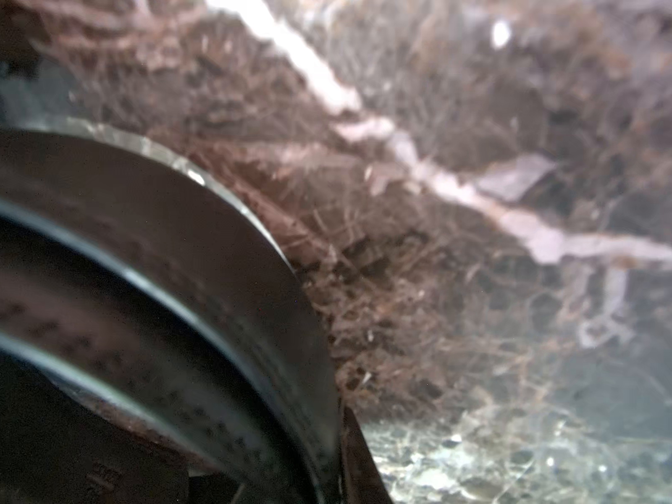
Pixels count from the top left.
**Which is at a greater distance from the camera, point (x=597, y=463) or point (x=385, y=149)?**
point (x=597, y=463)

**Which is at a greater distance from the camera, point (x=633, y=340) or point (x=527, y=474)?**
point (x=527, y=474)

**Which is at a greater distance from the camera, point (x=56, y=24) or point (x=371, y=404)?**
point (x=371, y=404)

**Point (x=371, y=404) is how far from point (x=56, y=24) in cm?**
12.3 cm

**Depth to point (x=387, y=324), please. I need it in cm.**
8.0 cm

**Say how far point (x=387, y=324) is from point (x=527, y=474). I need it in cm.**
7.0 cm

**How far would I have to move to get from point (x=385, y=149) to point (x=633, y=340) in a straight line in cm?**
7.4 cm

